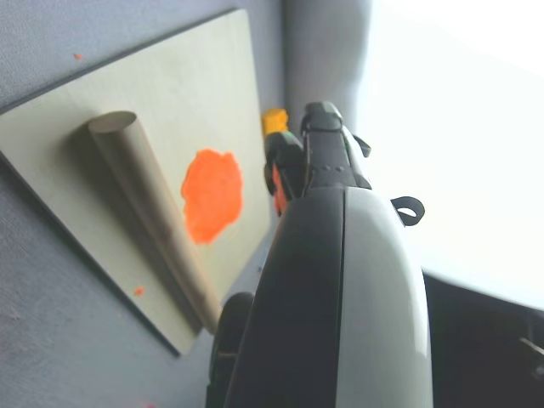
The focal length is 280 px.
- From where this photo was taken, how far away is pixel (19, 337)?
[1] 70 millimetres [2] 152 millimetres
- [2]
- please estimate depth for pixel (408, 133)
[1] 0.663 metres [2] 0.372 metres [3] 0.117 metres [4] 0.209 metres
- [2]
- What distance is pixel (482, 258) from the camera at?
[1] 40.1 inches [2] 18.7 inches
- [2]
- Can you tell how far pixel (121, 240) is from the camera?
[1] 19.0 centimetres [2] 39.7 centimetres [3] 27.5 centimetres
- [1]
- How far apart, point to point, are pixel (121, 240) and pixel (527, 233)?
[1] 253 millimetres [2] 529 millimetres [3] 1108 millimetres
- [2]
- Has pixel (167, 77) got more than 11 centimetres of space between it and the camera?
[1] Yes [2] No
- [1]
